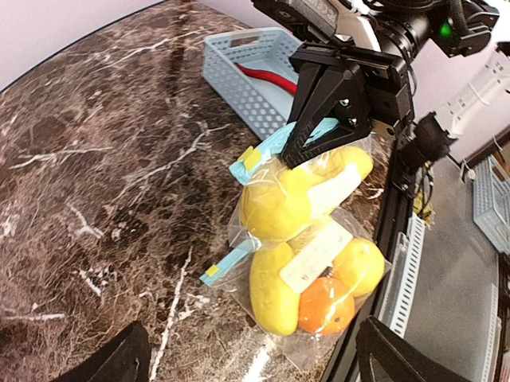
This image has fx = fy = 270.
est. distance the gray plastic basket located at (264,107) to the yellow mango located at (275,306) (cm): 28.0
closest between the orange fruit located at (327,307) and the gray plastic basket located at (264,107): orange fruit
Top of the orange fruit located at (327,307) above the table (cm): 7.2
